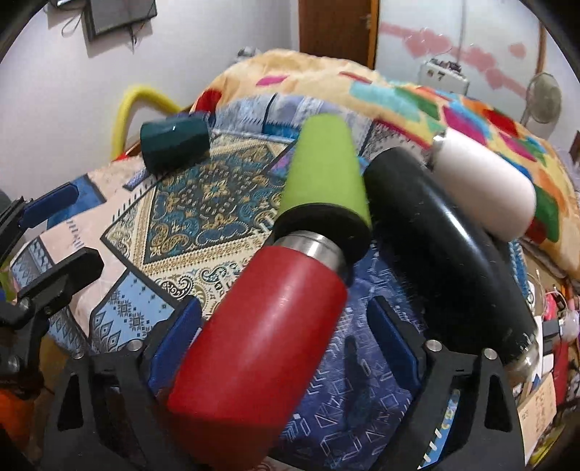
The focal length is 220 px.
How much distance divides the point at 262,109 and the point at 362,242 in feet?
1.45

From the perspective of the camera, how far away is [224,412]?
64 millimetres

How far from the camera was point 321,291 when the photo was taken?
9.7 cm

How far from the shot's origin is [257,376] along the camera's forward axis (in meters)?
0.07

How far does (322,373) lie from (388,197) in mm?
131

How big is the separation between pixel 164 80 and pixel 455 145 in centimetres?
146.5

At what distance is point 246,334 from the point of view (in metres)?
0.08

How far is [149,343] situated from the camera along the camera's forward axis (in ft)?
0.22

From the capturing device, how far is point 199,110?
1.933ft

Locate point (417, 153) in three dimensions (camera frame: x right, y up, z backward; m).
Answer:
(0.276, 0.179, -0.376)

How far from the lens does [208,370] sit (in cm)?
7.4

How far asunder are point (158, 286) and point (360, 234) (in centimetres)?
15.6

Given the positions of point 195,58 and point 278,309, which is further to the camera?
point 195,58

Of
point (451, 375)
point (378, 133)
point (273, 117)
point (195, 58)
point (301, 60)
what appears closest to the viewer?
point (451, 375)

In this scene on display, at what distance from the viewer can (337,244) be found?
5.30 inches

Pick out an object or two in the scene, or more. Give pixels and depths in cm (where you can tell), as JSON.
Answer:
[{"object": "red cup", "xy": [260, 345], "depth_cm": 8.0}, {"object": "white cup", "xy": [481, 180]}, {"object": "black flask", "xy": [446, 246], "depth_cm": 11.5}, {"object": "dark green cup", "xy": [174, 139], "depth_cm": 22.8}, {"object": "lime green flask", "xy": [323, 174], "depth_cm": 13.9}]

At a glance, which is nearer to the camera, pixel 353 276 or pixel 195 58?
pixel 353 276

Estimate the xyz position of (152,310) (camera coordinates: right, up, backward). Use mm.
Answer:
(-102, -54, -146)
